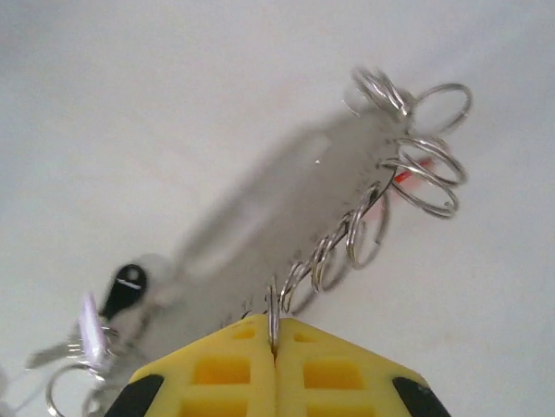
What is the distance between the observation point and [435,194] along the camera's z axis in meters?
0.204

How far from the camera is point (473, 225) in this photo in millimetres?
199

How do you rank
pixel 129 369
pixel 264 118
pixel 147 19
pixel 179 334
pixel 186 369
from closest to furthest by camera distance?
pixel 186 369, pixel 129 369, pixel 179 334, pixel 264 118, pixel 147 19

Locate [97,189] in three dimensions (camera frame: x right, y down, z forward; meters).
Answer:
(-0.113, -0.012, 0.225)

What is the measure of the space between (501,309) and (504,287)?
1.1cm

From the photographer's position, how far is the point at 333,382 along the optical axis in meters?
0.073

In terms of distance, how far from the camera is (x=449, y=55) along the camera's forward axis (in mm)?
220

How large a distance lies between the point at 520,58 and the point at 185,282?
237 millimetres

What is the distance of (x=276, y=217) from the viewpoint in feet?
0.690

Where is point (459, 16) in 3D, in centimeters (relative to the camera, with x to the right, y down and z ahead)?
(11.3, -11.9, 22.4)

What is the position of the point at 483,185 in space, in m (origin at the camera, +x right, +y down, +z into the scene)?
(0.115, -0.013, 0.203)

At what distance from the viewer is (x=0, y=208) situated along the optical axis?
229 mm

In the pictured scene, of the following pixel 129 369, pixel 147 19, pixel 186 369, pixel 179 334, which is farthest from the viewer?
pixel 147 19

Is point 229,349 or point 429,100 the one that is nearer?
point 229,349

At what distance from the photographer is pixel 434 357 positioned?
188 mm

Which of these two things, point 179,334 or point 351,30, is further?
point 351,30

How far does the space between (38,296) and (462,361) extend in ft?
0.793

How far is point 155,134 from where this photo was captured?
0.228 m

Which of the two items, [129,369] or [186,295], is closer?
[129,369]

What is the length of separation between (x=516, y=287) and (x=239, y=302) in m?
0.147

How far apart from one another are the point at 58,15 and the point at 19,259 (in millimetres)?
173

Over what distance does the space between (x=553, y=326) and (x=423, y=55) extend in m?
0.166

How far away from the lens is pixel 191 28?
0.792 feet
